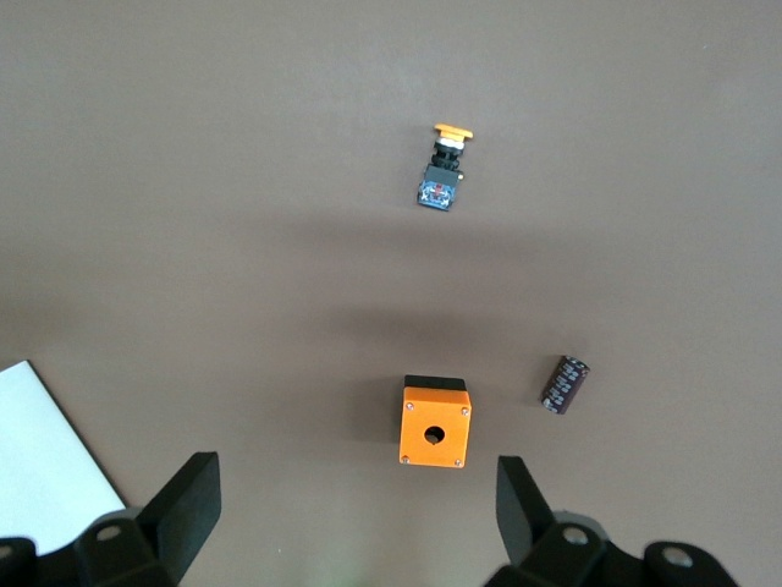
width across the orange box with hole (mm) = 71
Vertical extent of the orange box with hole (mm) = 63
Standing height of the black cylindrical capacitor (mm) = 29
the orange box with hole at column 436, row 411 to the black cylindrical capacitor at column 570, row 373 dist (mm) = 157
